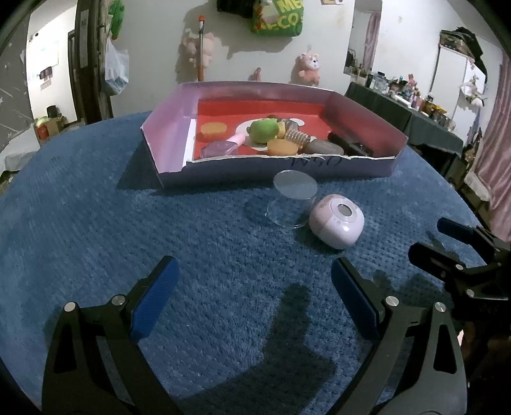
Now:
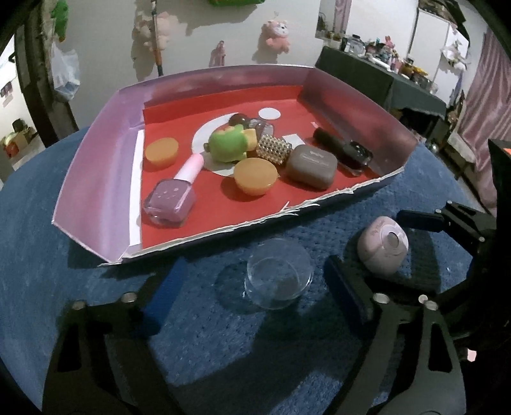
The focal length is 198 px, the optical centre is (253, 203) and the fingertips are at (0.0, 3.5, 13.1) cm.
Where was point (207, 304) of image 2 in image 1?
[236, 216]
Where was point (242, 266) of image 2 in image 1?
[267, 198]
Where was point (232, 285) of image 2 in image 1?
[258, 208]
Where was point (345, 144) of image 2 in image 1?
[352, 143]
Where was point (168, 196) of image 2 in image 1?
[220, 147]
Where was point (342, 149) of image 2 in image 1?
[348, 145]
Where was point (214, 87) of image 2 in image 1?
[254, 97]
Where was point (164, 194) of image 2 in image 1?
[217, 145]
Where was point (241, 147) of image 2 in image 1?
[274, 130]
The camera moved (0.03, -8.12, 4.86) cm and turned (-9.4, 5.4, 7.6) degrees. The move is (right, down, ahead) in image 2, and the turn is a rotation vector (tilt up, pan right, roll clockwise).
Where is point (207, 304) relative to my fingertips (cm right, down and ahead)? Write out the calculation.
Same point in image 1: (236, 216)
Lens distortion: too large to triangulate
Depth ≈ 11.7 cm
Right of the camera ≈ -3.1 cm
Down from the camera ≈ 6.8 cm
Offset = (right, down, depth) − fingertips = (-3.1, 6.8, 11.7) − (0.0, 3.5, 13.1) = (-3.1, 3.3, -1.4) cm
If I closed now, would that point be between the fingertips? no
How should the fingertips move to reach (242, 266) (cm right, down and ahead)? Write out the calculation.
Same point in image 1: (267, 198)
Lens distortion: small
With the camera's turn undone = (267, 198) rotated by (9.4, -5.4, -7.6) degrees = (245, 165)
Shift in y = 165 − 266 = -101 px
Pixels from centre = 165 − 203 = -38 px
Depth = (focal length × move down − pixels from centre × move ahead) / shift = (198 × (-8.12) − (-38) × 4.86) / (-101) = (-1607.76 − (-184.68)) / (-101) = -1423.08 / (-101) = 14.1 cm
Right of the camera ≈ -0.8 cm
Down from the camera ≈ 4.7 cm
Offset = (right, down, depth) − fingertips = (-0.8, 4.7, 14.1) − (0.0, 3.5, 13.1) = (-0.8, 1.2, 1.0) cm
If I closed now, would that point be between the fingertips? maybe
